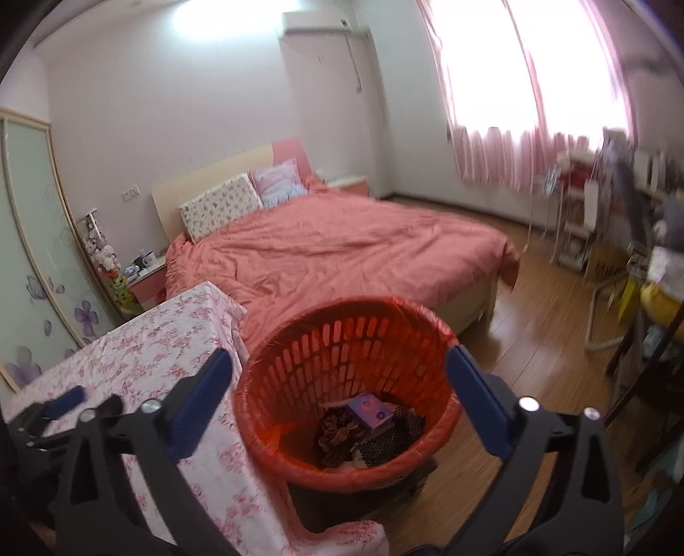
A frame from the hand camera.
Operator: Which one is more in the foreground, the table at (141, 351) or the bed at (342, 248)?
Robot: table
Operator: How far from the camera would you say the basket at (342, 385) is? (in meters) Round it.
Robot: 0.5
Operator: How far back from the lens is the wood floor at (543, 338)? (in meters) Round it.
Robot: 1.0
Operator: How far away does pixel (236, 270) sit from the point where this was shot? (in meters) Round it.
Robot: 1.2
